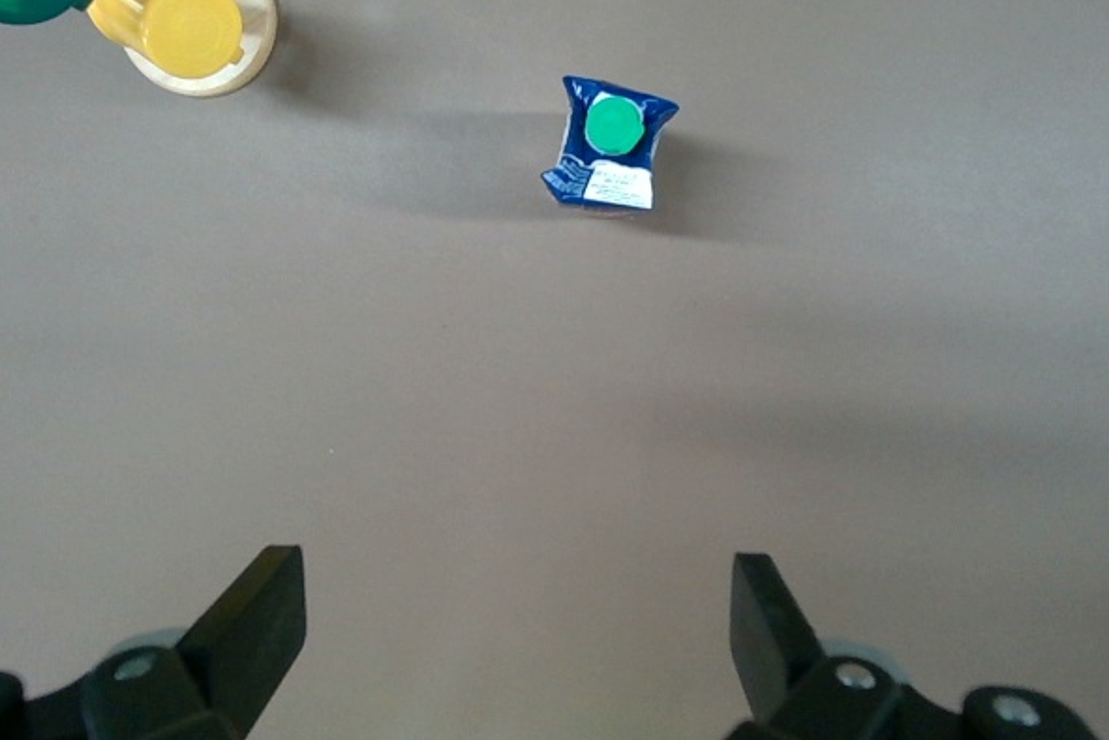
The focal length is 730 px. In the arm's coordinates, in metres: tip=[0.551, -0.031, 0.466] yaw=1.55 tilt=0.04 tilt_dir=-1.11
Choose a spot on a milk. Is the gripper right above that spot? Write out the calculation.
Milk: at (612, 145)
Going straight down, the gripper lands at: (573, 331)
Gap right in the image ≈ 0.029 m
Gap up in the image ≈ 0.133 m
Image right, in the arm's axes = (cos(yaw), sin(yaw)) = (cos(1.55), sin(1.55)) = (0.021, 1.000)
Image up, in the arm's axes = (-sin(yaw), cos(yaw)) = (-1.000, 0.021)
Move = gap right · image right + gap up · image up = 0.029 · (0.021, 1.000) + 0.133 · (-1.000, 0.021) = (-0.132, 0.032) m
New position = tip + move = (0.551, -0.031) + (-0.132, 0.032) = (0.419, 0.001) m
Distance to move = √((-0.132)² + 0.032²) = 0.136 m
Lined up (within 0.02 m)? 0.136 ≥ 0.02, so no
